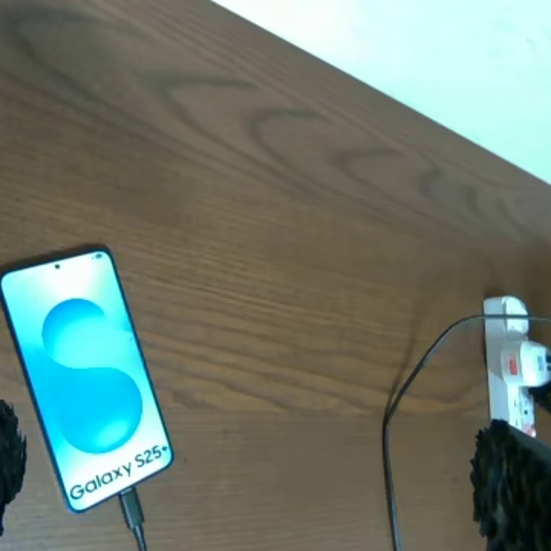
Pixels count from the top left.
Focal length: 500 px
By true physical size, the smaller of the white plug cover seen at x=528, y=372 and the phone seen at x=58, y=288 is the white plug cover.
Against the white plug cover seen at x=528, y=372, in depth from the camera, the phone seen at x=58, y=288 is closer.
For the phone seen at x=58, y=288 to get to the white plug cover seen at x=528, y=372, it must be dragged across the image to the right.
Along the image's vertical axis, the white plug cover seen at x=528, y=372 is displaced from the phone seen at x=58, y=288 in this direction: down.
